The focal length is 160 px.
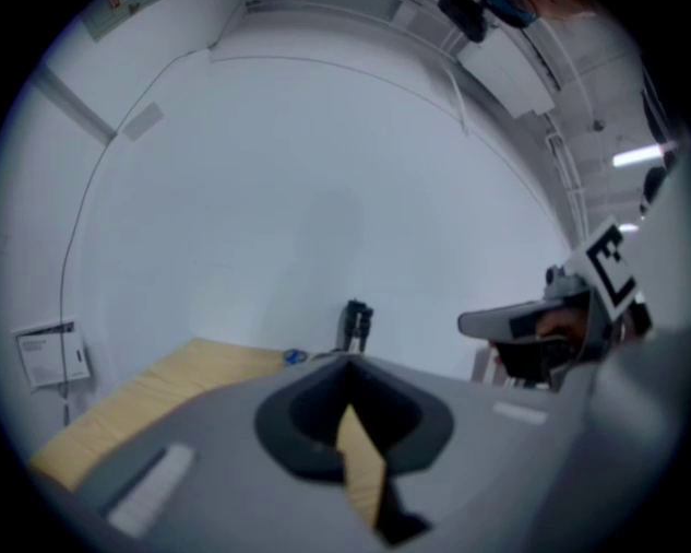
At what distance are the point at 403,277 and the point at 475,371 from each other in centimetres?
80.7

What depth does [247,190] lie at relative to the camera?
17.78 inches

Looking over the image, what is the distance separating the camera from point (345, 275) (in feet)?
1.775

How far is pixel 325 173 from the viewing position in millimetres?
519

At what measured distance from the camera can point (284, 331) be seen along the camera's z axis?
1.609 feet

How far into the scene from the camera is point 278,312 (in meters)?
0.486

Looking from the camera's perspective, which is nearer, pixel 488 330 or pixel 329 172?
pixel 488 330

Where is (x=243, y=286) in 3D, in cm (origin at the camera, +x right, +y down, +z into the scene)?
(-30.9, 3.2, 45.7)

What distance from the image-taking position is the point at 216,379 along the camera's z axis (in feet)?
0.907

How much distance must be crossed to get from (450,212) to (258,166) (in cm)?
82.8

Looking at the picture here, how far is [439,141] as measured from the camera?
26.64 inches

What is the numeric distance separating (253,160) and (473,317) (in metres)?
0.698

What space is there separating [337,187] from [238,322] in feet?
1.818

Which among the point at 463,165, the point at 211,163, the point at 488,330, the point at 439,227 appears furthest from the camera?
the point at 463,165

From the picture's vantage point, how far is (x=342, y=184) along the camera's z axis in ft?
1.757

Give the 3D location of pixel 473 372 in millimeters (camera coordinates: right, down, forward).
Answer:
(757, 569, 751)

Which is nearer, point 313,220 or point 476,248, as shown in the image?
point 313,220

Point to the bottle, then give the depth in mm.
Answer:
[356,325], 459 mm
